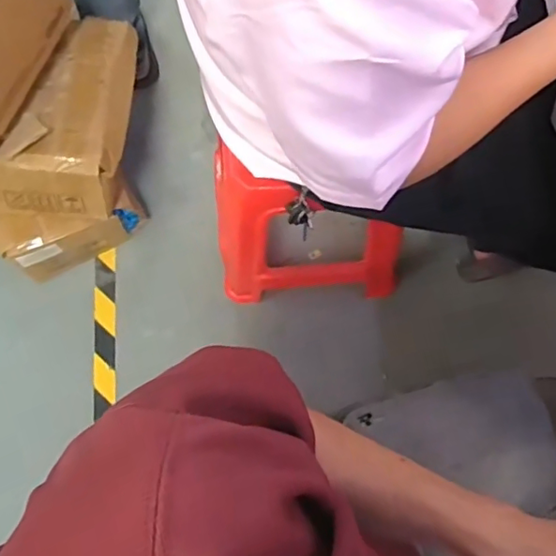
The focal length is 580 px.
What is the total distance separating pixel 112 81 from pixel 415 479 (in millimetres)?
902

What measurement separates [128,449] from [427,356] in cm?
107.2

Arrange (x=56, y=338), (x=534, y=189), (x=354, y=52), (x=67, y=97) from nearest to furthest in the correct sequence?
(x=354, y=52) → (x=534, y=189) → (x=67, y=97) → (x=56, y=338)

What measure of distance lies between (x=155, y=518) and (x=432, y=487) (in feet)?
0.803

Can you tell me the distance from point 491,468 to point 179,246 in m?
0.846

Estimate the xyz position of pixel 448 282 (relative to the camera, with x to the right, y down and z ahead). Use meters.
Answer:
(0.351, 0.010, 1.195)

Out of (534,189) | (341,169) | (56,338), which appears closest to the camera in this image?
(341,169)

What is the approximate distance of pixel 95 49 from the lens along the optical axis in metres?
1.038

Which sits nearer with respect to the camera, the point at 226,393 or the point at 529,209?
the point at 226,393

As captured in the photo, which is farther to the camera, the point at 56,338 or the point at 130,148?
the point at 56,338

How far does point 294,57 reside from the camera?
1.238ft

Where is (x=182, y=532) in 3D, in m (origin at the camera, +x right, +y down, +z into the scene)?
(-0.030, 0.078, 0.176)

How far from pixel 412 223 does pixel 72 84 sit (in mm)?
636

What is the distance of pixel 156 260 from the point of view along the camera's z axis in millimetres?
1233

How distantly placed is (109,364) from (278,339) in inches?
14.08

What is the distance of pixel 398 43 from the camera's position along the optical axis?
0.359 meters

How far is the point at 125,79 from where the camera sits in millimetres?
1050

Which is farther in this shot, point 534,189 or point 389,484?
point 534,189

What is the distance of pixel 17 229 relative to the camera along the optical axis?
108.3 centimetres

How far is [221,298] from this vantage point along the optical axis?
1.247 m

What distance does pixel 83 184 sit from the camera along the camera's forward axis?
1.027m

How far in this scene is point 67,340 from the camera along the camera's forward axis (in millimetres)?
1436

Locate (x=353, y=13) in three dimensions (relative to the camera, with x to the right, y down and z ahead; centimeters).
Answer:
(4.3, -15.3, 34.2)
